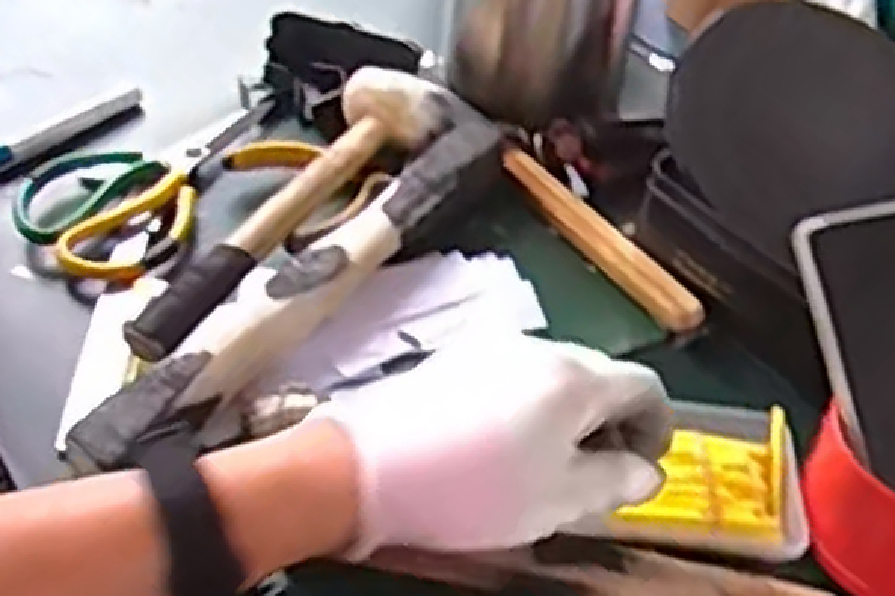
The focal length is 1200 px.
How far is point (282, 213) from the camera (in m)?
0.672
